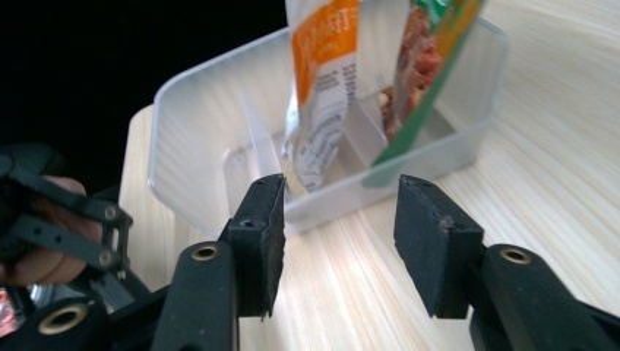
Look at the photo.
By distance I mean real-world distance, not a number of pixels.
distance the point at (x=487, y=84) to the point at (x=516, y=182): 7.5 centimetres
greater camera distance (the point at (x=516, y=182), the point at (x=94, y=44)): the point at (x=94, y=44)
the point at (x=108, y=185) vs the point at (x=323, y=16) farther: the point at (x=108, y=185)
lens-to-point at (x=385, y=228) distance: 23.6 centimetres
